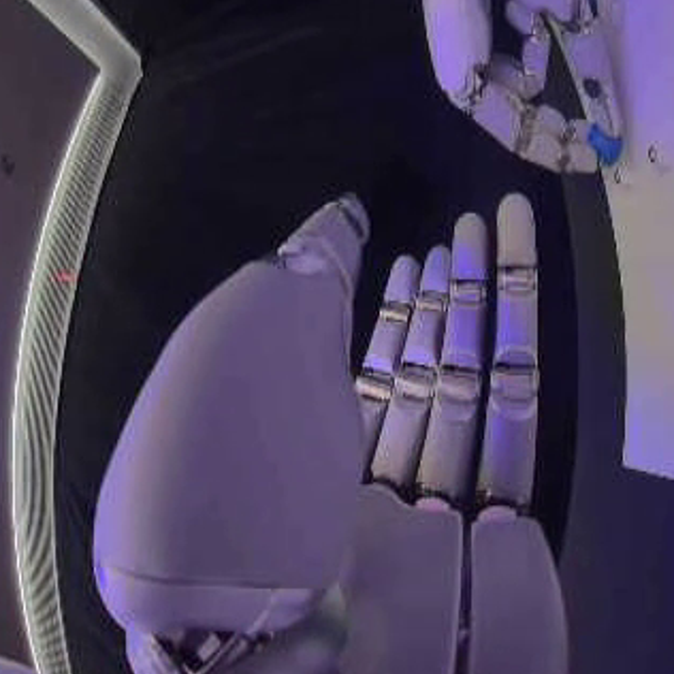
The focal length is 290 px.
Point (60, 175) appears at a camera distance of 68 cm.
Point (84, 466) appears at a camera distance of 61 cm.
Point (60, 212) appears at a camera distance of 69 cm.
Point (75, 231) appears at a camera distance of 74 cm.
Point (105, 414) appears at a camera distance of 60 cm.
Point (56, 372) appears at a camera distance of 70 cm.
